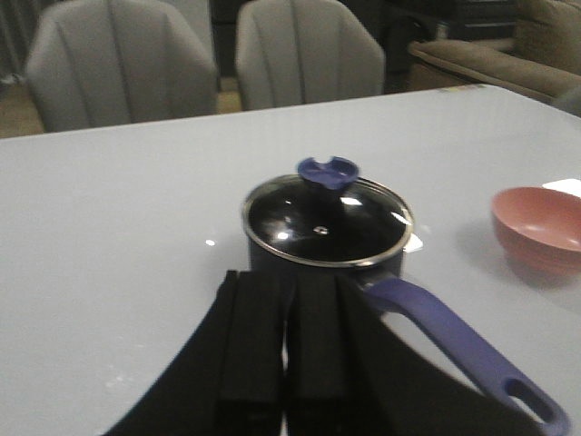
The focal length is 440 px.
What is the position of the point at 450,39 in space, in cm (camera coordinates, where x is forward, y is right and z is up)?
(200.1, 71.1, 70.5)

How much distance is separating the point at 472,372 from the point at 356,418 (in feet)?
0.76

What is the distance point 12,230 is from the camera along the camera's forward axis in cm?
56.8

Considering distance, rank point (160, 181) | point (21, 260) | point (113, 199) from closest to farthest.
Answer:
point (21, 260), point (113, 199), point (160, 181)

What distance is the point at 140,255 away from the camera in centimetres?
52.6

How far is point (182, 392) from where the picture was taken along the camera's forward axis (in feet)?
0.23

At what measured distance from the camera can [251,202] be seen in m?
0.46

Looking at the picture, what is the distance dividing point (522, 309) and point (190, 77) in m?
1.07

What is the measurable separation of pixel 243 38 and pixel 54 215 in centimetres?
85.6

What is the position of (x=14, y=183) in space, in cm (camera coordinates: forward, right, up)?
(67.0, -41.2, 2.1)

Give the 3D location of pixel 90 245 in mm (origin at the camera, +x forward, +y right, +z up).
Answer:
(542, -243, -58)

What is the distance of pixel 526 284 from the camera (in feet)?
1.61

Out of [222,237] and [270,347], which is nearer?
[270,347]

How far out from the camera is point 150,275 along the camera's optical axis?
19.54 inches

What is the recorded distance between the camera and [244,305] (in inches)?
3.80

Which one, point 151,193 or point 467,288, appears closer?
point 467,288

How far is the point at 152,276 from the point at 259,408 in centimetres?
45.0

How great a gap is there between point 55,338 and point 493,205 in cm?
48.2

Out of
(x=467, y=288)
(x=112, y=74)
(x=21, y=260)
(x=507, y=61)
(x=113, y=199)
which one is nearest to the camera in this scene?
(x=467, y=288)

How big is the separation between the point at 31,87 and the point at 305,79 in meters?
0.77

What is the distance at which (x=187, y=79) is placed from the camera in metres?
1.27

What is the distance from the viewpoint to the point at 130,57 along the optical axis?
4.180ft

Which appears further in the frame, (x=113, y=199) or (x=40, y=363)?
(x=113, y=199)
